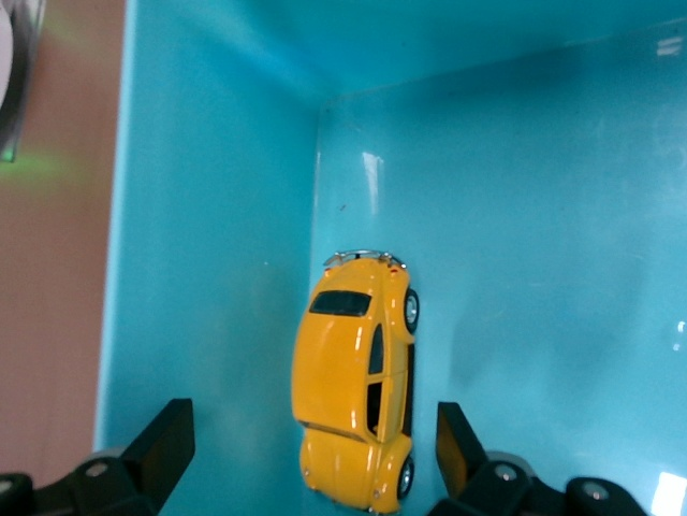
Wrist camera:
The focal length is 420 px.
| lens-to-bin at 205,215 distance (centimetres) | 15.7 |
